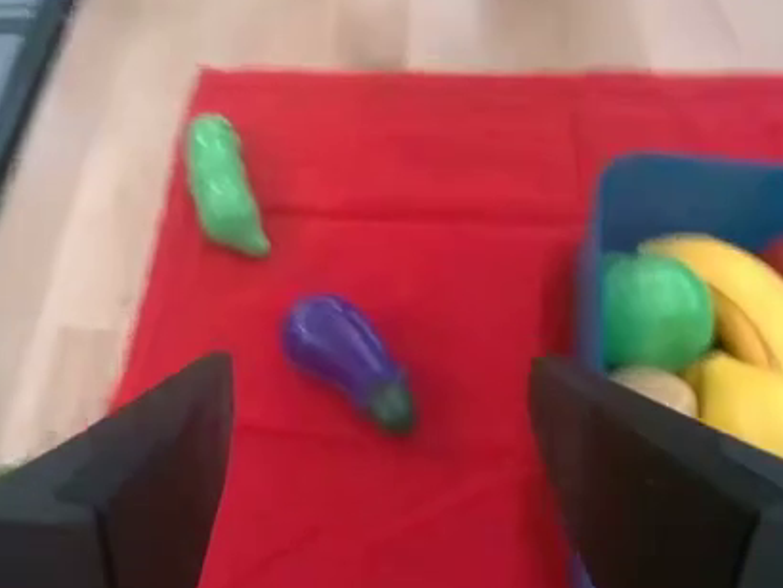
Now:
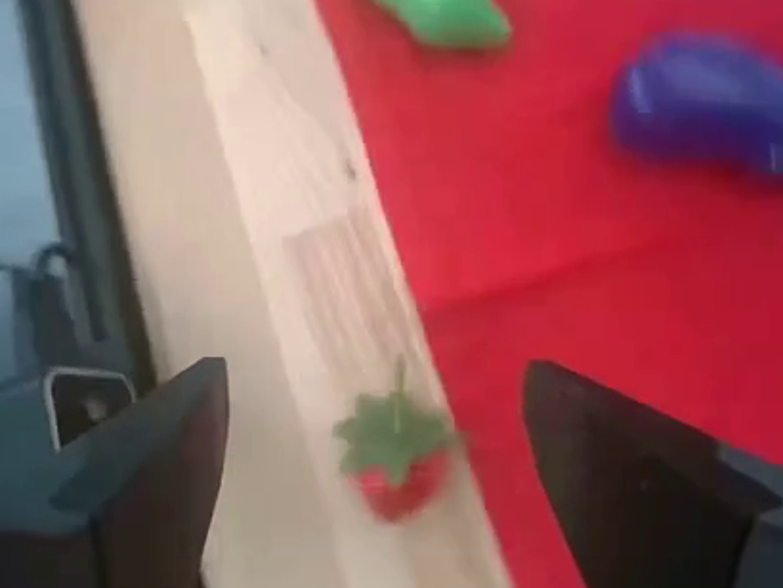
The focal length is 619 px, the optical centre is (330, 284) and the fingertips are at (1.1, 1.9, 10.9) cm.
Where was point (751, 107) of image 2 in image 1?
[353, 359]
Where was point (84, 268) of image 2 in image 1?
out of view
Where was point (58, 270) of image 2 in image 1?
out of view
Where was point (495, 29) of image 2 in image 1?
[255, 244]
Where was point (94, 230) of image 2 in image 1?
out of view
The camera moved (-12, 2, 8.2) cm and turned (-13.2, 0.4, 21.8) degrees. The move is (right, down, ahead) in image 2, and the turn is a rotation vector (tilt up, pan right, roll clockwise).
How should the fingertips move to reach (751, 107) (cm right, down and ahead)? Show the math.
Match in image 1: (353, 359)
Lens distortion: small
Without the rotation = (353, 359) rotated by (13.2, -0.4, -21.8) degrees = (348, 206)
Disparity in x = 348 − 751 = -403 px
Pixels from centre = 348 − 330 = 18 px
Depth = (focal length × move right − pixels from centre × move ahead) ÷ disparity = (619 × (-12) − 18 × 8.2) ÷ (-403) = (-7428 − 147.6) ÷ (-403) = -7575.6 ÷ (-403) = 18.8 cm
Right of the camera ≈ 13.0 cm
Down from the camera ≈ -5.4 cm
From the fingertips = (right, down, depth) − fingertips = (13.0, -5.4, 18.8) − (1.1, 1.9, 10.9) = (11.9, -7.3, 7.9) cm
Would closing now pinch that exact spot? no
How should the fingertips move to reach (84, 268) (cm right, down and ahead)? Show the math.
Match in image 1: out of view, so can't triangulate
Estimated depth ≈ 24.9 cm
Right of the camera = (x − centre x) × depth ÷ focal length = (84 − 330) × 24.9 ÷ 619 = -9.9 cm
Down from the camera = (y − centre y) × depth ÷ focal length = (268 − 284) × 24.9 ÷ 619 = -0.6 cm
From the fingertips = (right, down, depth) − fingertips = (-9.9, -0.6, 24.9) − (1.1, 1.9, 10.9) = (-11.0, -2.5, 14.0) cm
Would closing now pinch that exact spot? no
